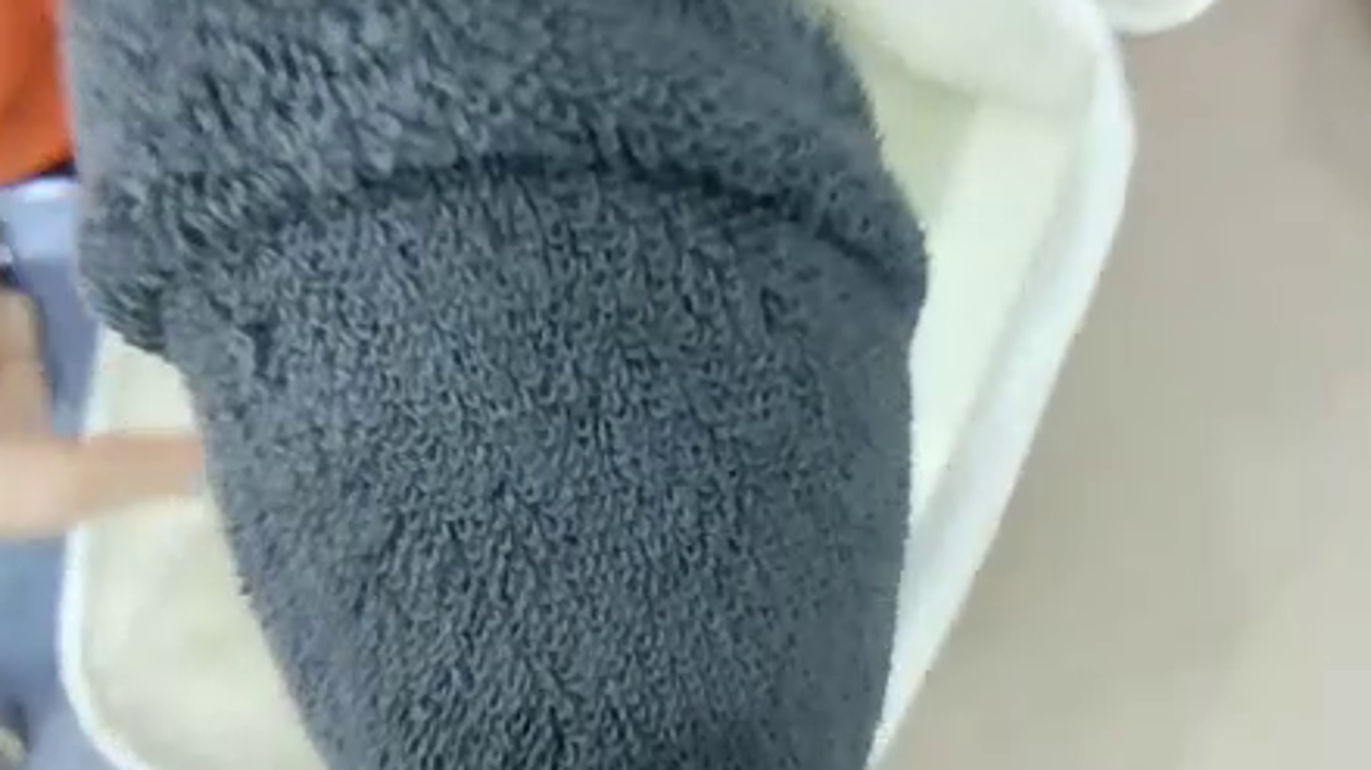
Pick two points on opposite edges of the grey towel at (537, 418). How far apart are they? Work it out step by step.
Real span ≈ 6.3 cm
Edge pixels: (232, 542), (922, 263)
Span in pixels = √((922 - 232)² + (542 - 263)²) = 744 px
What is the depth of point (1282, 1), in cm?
27.1
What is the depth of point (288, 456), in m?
0.083
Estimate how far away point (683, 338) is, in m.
0.083
